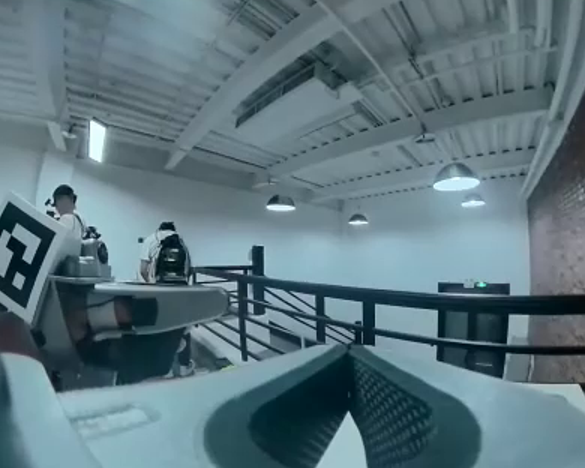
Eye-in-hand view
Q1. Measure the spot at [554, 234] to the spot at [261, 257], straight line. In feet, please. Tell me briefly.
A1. 15.6 feet or so.

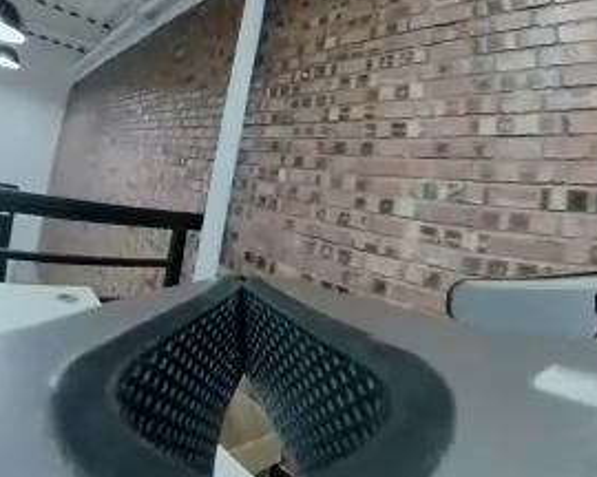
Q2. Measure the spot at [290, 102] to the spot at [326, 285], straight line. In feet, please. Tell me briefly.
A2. 2.4 feet or so.

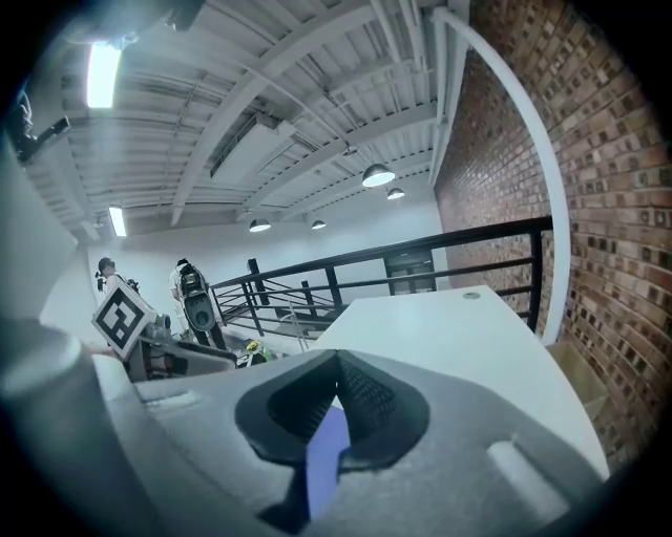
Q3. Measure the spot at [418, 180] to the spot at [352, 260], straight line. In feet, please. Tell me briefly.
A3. 18.7 feet or so.

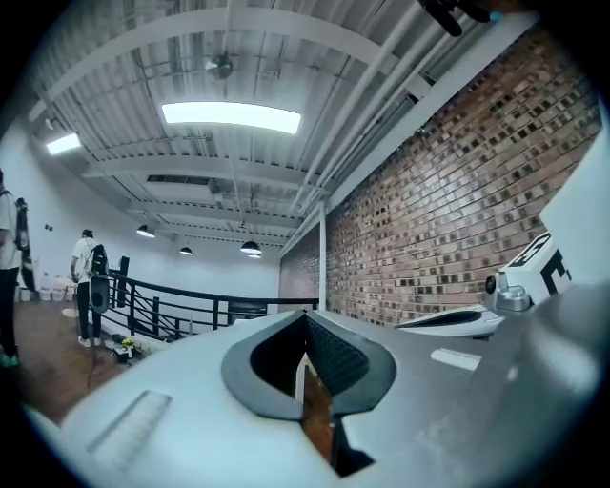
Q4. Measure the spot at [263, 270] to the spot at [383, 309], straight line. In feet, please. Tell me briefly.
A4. 16.7 feet or so.

